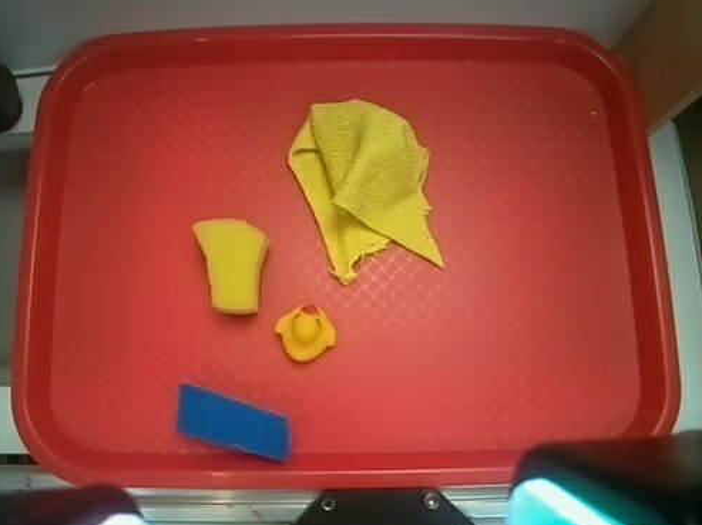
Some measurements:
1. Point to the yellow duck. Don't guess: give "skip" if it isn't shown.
<306, 333>
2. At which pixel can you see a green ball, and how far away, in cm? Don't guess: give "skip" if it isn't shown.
skip
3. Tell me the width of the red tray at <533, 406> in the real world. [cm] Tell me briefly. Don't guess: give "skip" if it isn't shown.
I'd say 40.5 centimeters.
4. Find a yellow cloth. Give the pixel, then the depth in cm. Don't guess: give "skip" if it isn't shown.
<362, 185>, 27.0 centimeters
